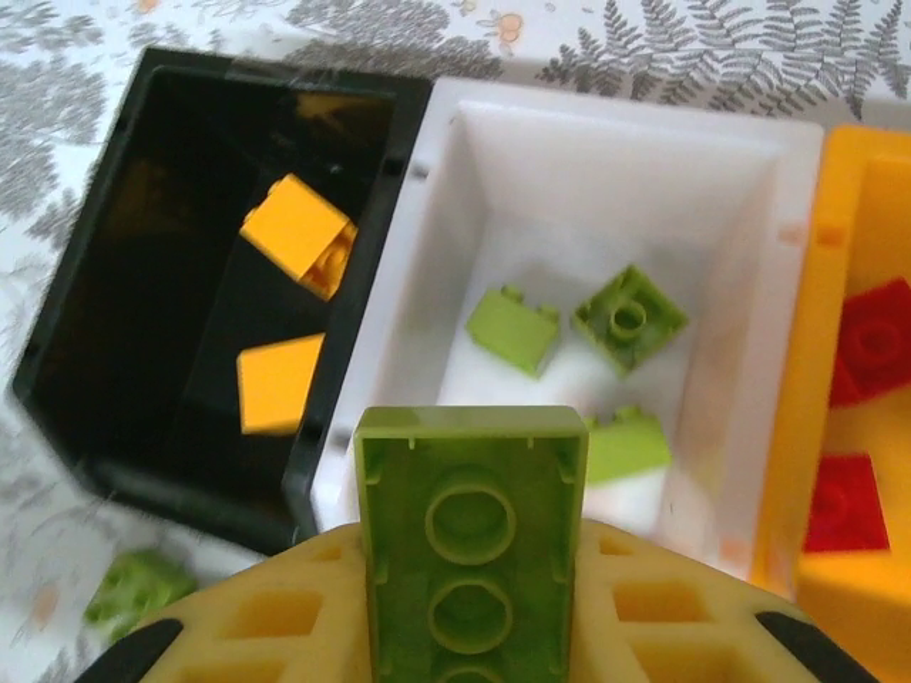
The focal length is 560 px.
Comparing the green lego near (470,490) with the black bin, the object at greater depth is the black bin.
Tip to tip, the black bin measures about 0.178 m.
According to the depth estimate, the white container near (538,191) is 0.221 m from the camera.
